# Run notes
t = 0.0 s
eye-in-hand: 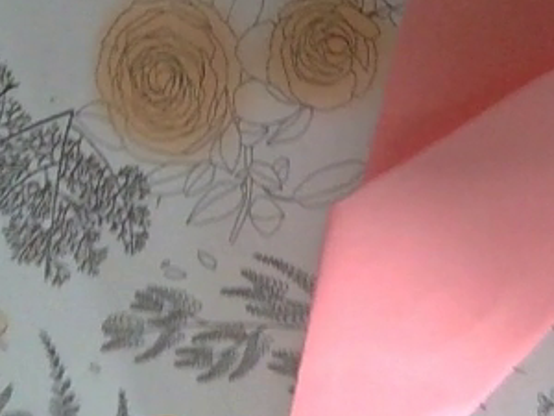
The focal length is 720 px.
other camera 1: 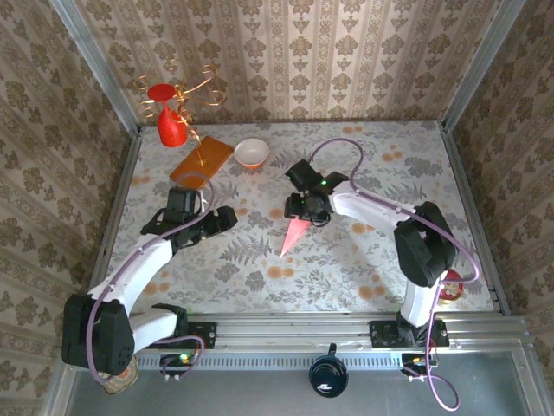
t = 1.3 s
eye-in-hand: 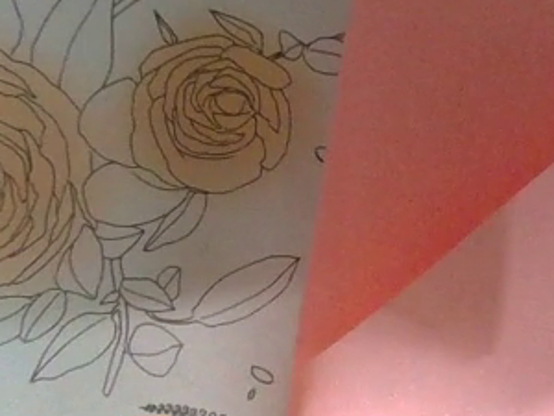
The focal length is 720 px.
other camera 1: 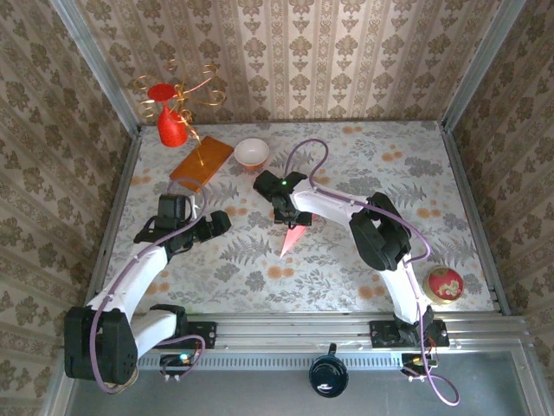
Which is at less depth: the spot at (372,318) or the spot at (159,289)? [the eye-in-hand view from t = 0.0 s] the spot at (372,318)
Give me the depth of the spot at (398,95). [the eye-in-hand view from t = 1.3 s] 0.111 metres
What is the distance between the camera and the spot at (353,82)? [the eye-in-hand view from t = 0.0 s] 0.164 metres
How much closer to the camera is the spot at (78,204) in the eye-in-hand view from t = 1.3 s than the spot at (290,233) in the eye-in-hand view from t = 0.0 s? 0.052 metres
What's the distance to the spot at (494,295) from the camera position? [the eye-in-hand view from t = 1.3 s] 0.098 metres
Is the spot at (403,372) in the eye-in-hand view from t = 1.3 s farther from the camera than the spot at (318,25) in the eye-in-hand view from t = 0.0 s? no
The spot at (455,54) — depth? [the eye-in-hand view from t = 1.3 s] 0.108 metres
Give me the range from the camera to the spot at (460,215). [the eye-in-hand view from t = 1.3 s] 0.112 metres
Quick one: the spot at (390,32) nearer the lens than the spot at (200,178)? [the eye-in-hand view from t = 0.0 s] yes
